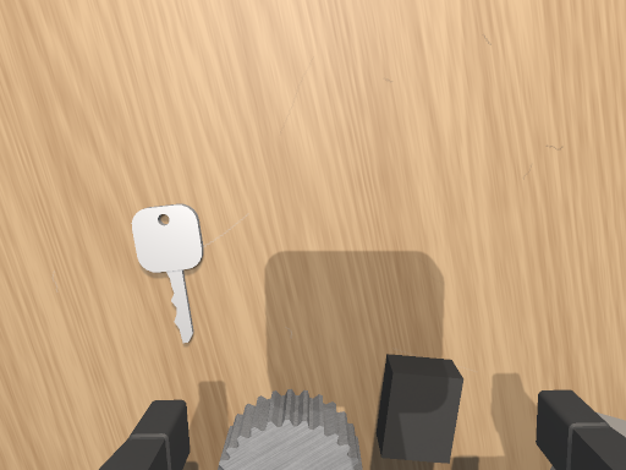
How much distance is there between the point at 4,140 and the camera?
0.161 metres

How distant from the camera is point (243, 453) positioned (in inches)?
6.39

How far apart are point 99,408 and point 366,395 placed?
0.328ft

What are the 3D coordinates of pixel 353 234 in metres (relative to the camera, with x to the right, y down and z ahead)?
(0.014, 0.000, 0.168)

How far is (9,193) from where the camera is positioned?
165 millimetres

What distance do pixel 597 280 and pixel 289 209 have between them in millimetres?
112

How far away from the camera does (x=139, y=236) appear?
0.165 meters

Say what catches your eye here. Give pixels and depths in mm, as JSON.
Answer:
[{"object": "gear", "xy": [291, 436], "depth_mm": 161}, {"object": "block", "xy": [418, 408], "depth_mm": 165}, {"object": "key", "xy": [170, 251], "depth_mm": 166}]

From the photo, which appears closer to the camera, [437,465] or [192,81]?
[192,81]

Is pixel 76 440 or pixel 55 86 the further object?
pixel 76 440

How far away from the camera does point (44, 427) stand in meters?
0.183

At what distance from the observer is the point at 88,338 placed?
0.575ft

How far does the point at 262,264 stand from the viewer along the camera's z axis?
0.170m

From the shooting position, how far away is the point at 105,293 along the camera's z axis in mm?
172

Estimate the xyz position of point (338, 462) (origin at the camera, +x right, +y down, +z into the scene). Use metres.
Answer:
(0.008, 0.076, 0.163)

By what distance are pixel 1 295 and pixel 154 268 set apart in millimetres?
57

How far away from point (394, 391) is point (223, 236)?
79 mm
